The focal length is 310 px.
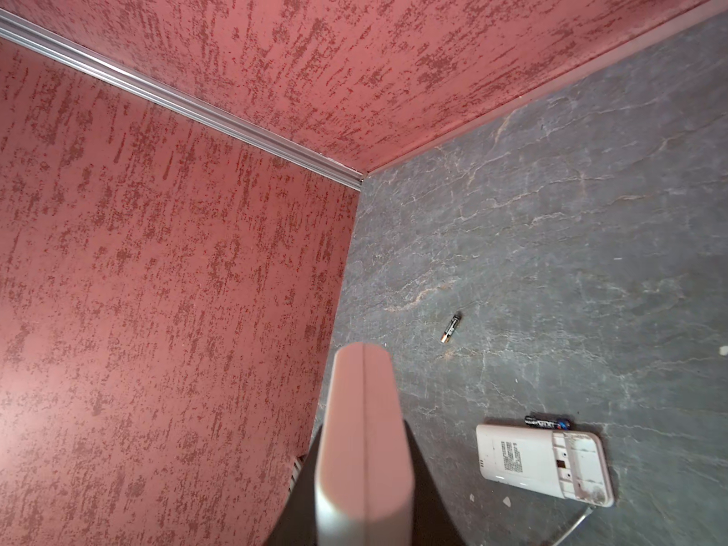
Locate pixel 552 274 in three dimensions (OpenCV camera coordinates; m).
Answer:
(0.215, 0.001, 0.356)

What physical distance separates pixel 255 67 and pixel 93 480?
31.64 inches

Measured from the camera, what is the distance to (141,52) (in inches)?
21.12

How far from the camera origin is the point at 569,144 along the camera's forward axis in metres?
0.370

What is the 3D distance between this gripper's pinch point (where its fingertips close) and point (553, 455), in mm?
303

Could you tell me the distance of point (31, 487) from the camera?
56.1 centimetres

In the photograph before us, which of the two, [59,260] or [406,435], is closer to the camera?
[406,435]

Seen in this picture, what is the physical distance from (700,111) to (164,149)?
83.3 cm

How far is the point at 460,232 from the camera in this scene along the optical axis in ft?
1.609

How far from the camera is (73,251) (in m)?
0.580

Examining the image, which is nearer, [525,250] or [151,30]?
[525,250]

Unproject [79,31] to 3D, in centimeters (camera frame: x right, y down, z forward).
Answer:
(-50.2, -39.9, 51.9)

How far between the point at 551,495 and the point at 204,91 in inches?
32.48

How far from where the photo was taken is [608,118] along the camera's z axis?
0.339 m

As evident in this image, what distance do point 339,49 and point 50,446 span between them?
0.838 m

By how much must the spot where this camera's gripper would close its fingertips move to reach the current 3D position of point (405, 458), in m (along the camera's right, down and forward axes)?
(0.012, -0.011, -0.029)

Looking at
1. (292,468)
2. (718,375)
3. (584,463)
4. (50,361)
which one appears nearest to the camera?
(718,375)

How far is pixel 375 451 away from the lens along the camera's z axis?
2.66 inches

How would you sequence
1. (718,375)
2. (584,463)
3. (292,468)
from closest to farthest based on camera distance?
(718,375) → (584,463) → (292,468)

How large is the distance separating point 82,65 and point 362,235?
2.100ft

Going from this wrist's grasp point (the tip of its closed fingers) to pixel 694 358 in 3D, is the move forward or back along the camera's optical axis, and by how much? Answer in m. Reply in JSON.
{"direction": "forward", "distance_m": 0.156}

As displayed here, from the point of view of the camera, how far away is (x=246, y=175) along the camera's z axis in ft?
2.427

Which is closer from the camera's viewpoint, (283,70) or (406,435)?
(406,435)

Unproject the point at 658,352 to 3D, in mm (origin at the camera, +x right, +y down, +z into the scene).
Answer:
(252, 63, 270)

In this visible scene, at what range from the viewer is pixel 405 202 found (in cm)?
63.8

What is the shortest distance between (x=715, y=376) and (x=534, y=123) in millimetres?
319

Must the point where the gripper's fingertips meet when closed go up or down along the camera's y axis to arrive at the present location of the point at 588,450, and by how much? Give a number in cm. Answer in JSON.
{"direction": "down", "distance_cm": 10.3}
